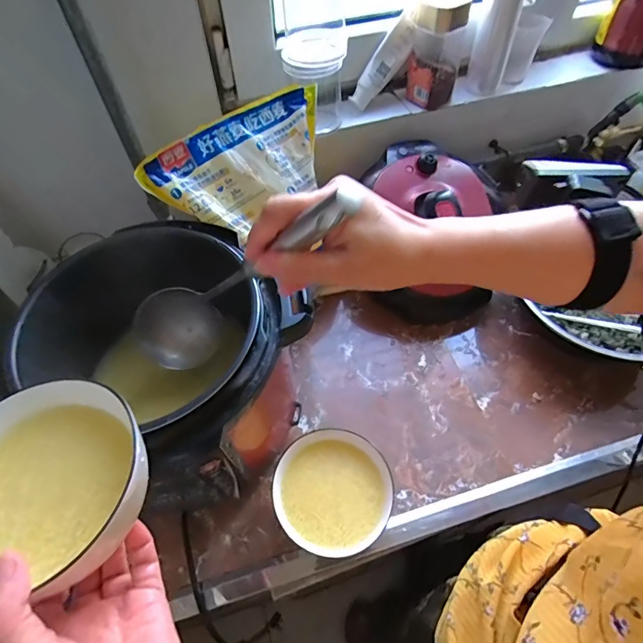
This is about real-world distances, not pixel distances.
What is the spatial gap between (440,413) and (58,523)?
1.568 ft

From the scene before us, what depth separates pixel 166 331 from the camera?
18.52 inches

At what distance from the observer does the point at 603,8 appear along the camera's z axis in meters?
0.757

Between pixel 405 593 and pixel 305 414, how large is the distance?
898 mm

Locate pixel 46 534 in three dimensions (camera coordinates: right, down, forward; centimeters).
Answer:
(-16.3, 12.6, 24.8)

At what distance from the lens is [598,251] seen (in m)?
0.271

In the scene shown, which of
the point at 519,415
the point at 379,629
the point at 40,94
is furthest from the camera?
the point at 379,629

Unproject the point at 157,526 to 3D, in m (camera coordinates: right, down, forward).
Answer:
(-0.204, 0.256, 0.522)

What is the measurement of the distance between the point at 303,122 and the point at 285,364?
0.347 metres

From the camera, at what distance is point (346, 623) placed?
112.2cm

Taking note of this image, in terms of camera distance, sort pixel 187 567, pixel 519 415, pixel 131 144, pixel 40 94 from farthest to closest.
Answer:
pixel 40 94, pixel 519 415, pixel 131 144, pixel 187 567

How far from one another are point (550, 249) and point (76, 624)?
0.368 meters

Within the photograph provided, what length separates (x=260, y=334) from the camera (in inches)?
15.77

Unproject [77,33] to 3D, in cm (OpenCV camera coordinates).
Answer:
(-24.3, -28.7, 42.9)

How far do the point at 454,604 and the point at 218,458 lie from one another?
0.831ft

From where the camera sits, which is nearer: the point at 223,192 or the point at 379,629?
the point at 223,192

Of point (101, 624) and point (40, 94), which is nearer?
point (101, 624)

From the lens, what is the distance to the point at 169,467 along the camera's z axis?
0.365m

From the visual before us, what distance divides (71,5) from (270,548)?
61.2 cm

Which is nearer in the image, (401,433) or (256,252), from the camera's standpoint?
(256,252)

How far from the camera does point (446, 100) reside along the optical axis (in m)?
0.721

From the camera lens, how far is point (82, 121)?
70.5 centimetres

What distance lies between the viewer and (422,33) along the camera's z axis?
63.5 centimetres
